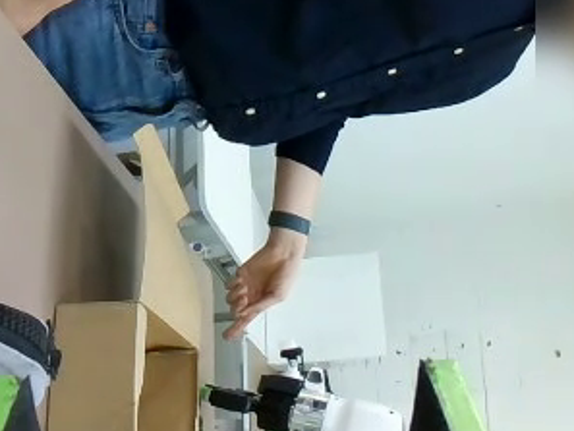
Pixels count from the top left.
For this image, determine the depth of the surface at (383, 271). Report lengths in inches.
145.8 inches
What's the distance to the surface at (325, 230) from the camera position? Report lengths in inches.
149.6 inches
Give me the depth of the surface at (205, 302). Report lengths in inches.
49.1 inches
